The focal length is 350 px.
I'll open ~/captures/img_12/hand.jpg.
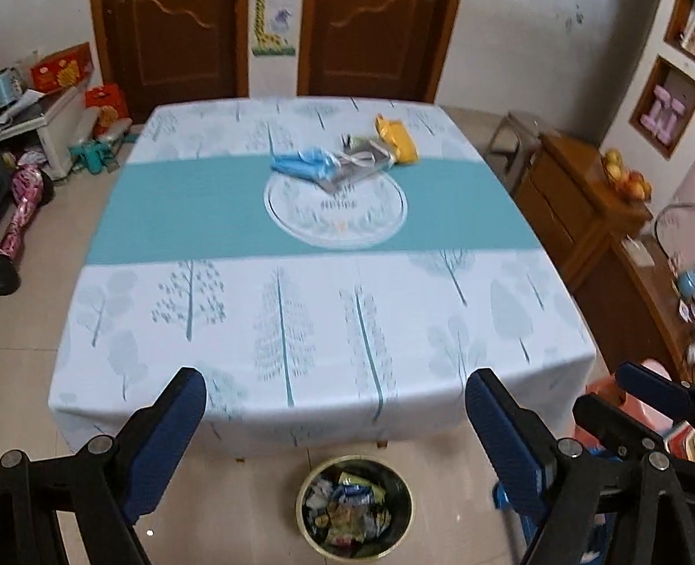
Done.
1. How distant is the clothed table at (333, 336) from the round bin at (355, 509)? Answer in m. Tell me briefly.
About 0.549 metres, straight-line.
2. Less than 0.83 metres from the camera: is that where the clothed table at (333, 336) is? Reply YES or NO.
YES.
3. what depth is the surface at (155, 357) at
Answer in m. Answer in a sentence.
It's 0.312 metres away.
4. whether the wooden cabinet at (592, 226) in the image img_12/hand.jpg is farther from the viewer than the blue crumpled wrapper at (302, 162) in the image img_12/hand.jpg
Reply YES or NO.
YES.
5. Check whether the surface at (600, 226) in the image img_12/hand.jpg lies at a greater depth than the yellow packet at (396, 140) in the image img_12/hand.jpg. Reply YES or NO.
YES.
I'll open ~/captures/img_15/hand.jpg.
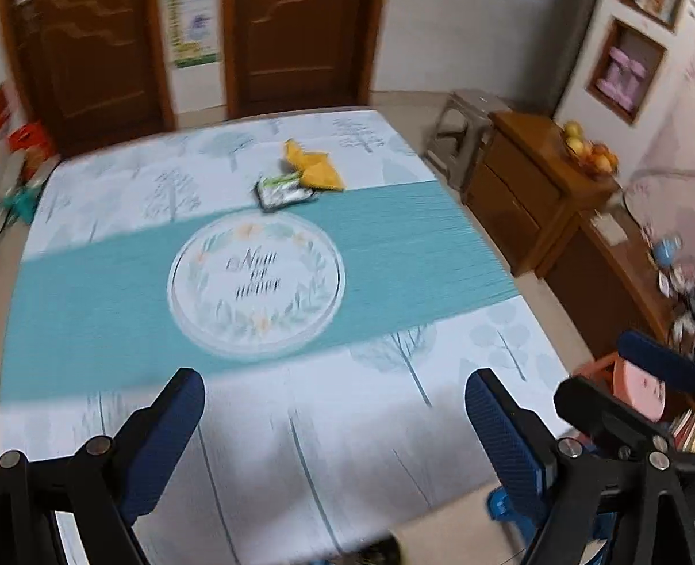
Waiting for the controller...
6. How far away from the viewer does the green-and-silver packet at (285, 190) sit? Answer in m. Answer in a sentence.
It's about 0.456 metres away.
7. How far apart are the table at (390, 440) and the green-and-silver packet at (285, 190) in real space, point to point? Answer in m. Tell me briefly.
approx 0.333 metres
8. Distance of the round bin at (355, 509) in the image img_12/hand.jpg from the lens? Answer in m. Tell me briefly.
0.670 metres or so.
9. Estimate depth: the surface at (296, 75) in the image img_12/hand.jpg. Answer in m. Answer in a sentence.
I'd say 1.808 metres.
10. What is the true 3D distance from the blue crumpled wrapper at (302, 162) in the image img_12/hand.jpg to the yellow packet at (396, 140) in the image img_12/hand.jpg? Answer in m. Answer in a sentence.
It comes to 0.166 metres.
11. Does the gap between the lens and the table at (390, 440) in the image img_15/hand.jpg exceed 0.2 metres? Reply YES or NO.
YES.
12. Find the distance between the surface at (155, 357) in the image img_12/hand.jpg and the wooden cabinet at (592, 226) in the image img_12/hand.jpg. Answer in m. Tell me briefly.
Estimated: 1.371 metres.
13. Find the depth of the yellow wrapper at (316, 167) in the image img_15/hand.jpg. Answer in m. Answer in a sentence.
The depth is 0.467 metres.
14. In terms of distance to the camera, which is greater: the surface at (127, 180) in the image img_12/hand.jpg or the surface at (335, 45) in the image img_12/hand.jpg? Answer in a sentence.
The surface at (335, 45) in the image img_12/hand.jpg is further away.
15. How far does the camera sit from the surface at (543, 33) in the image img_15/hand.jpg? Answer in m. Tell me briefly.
Roughly 1.939 metres.
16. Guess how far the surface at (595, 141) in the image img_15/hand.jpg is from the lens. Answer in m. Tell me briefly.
Somewhere near 1.150 metres.
